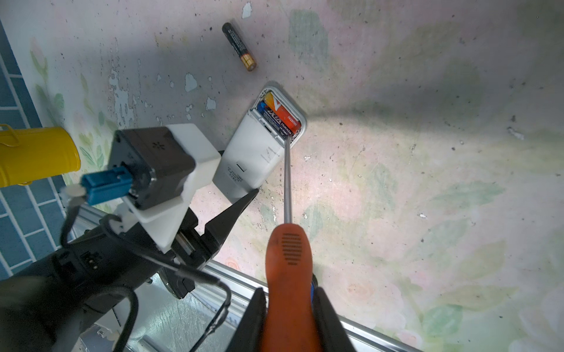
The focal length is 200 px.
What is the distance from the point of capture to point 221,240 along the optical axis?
0.179 metres

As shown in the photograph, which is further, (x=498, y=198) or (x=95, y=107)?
(x=95, y=107)

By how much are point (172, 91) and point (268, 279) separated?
26.3cm

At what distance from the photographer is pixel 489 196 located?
0.151 meters

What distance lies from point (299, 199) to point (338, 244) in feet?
0.206

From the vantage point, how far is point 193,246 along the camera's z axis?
0.551ft

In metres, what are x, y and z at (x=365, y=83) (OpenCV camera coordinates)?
(0.064, -0.077, 0.162)

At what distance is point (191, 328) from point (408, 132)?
1.776ft

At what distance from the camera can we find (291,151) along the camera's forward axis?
8.16 inches

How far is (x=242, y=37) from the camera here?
0.629 ft

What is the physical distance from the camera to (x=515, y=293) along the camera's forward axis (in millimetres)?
163

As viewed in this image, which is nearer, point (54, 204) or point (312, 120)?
point (312, 120)

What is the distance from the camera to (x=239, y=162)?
22.0cm

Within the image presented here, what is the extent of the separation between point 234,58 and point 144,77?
14.9 centimetres

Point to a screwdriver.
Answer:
(288, 256)

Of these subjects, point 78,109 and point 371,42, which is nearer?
point 371,42

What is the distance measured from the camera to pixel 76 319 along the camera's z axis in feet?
0.399

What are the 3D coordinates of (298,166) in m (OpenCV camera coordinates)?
(0.013, -0.017, 0.209)
